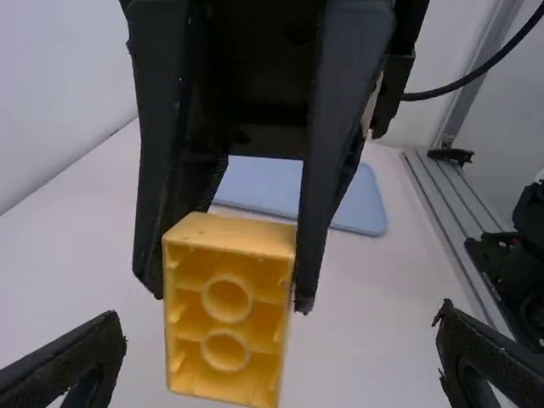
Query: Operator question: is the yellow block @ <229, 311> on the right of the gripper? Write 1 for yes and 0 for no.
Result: 0
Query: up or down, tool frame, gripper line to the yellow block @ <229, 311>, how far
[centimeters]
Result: Up 1.0 centimetres
